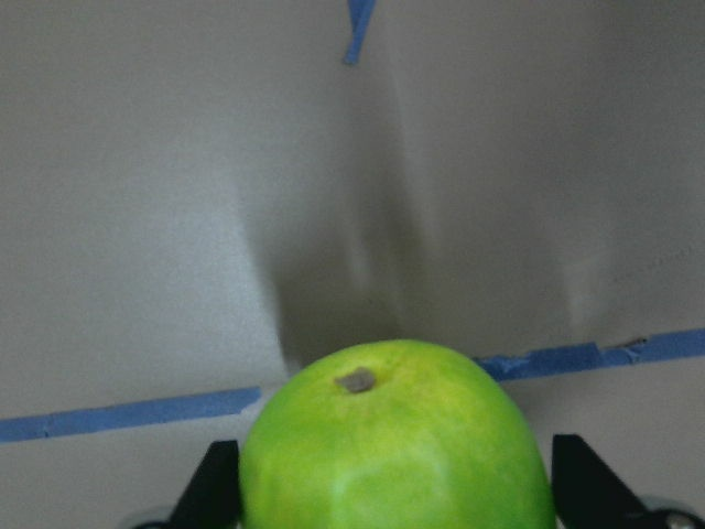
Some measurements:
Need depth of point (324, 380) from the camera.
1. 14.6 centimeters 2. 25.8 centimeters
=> 1
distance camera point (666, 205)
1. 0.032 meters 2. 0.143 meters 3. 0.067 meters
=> 2
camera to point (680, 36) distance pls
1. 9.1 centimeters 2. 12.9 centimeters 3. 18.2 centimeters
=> 2
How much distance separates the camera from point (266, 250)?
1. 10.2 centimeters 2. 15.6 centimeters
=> 2
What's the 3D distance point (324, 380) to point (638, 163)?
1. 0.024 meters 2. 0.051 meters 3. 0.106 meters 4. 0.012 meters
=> 3
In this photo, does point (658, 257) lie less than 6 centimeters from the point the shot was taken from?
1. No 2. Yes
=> 1
